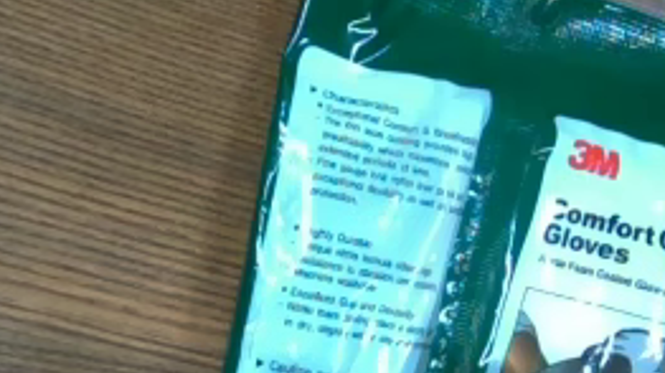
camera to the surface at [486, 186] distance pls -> Approximately 21.5 cm.
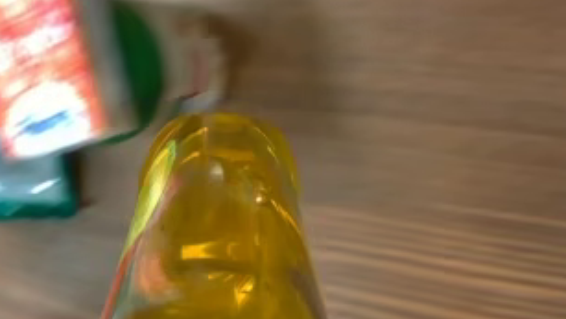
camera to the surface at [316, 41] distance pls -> Approximately 29.4 cm.
